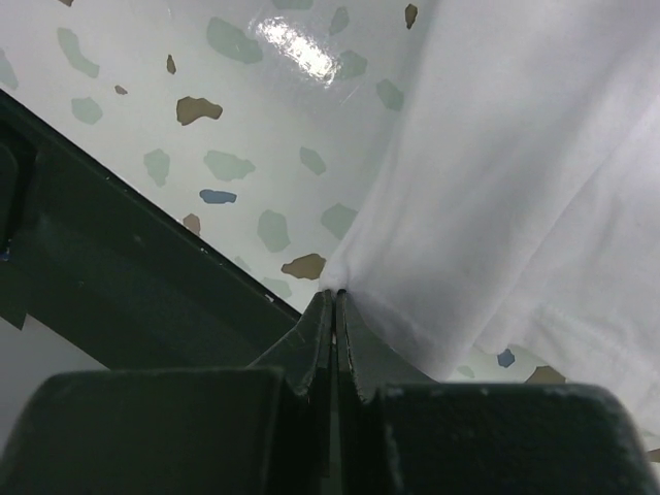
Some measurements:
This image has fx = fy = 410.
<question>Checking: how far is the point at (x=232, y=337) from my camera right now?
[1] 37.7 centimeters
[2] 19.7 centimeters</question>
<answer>[2] 19.7 centimeters</answer>
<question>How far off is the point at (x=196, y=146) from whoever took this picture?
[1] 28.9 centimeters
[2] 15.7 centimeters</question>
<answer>[2] 15.7 centimeters</answer>
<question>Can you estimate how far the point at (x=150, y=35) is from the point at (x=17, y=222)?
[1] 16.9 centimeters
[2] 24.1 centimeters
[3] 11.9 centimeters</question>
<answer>[3] 11.9 centimeters</answer>
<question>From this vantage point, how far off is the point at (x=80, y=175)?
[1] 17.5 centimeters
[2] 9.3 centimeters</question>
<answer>[1] 17.5 centimeters</answer>
